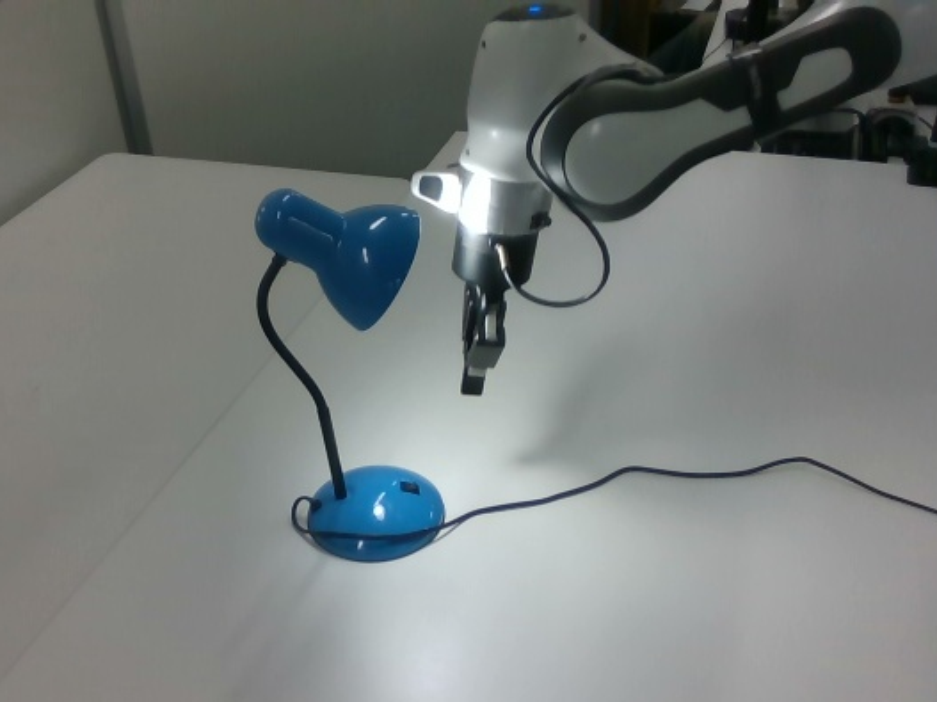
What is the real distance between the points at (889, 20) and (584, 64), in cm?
22.8
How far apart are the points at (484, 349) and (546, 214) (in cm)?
13.2
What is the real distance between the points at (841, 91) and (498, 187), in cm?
27.6
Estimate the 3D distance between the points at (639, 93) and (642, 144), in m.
0.04
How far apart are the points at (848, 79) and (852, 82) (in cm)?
0.4
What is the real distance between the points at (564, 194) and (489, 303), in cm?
16.8
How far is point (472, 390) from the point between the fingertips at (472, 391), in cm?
1.7
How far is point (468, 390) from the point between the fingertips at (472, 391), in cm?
1.7
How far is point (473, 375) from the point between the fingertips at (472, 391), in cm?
2.9
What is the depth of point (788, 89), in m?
0.77
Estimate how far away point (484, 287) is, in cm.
97.7
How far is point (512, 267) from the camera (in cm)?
97.0
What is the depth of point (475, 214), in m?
0.94
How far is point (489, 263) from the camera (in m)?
0.97
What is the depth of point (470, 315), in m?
1.01
